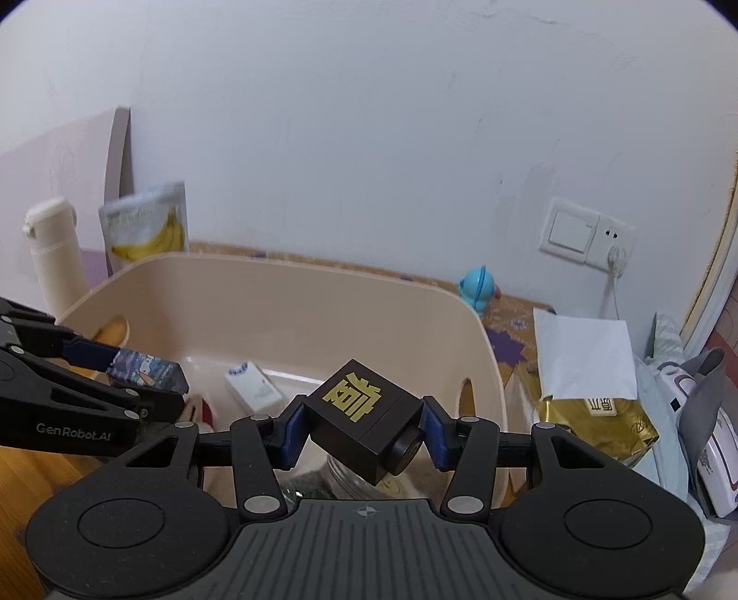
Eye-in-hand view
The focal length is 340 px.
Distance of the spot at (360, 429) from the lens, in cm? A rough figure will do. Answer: Roughly 12cm.
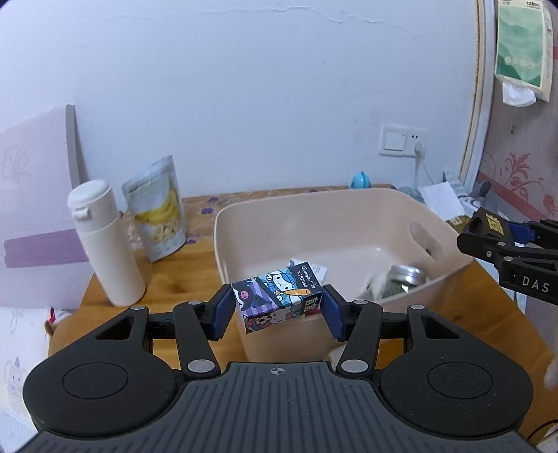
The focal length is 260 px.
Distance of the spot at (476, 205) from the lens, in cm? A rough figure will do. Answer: Roughly 56cm.
